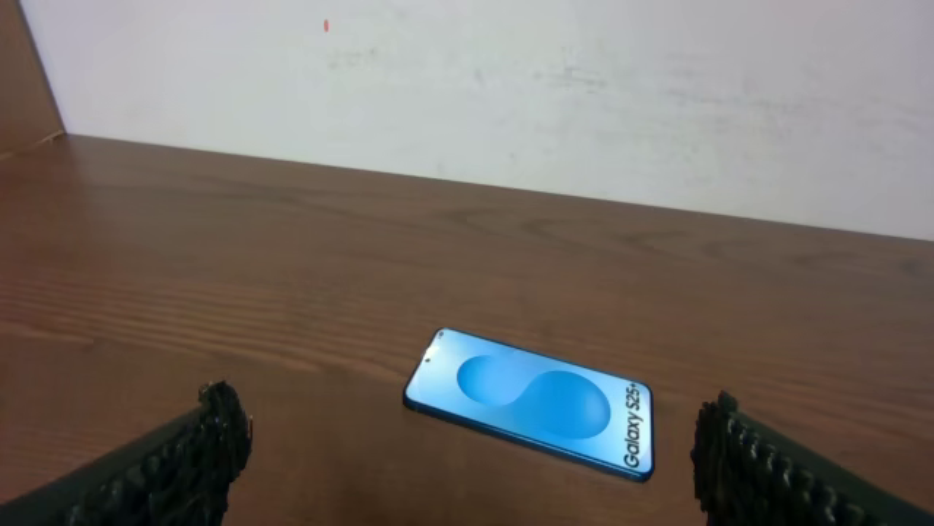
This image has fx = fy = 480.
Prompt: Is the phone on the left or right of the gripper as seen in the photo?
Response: right

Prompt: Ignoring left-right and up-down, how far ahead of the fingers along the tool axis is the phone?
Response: roughly 165 millimeters

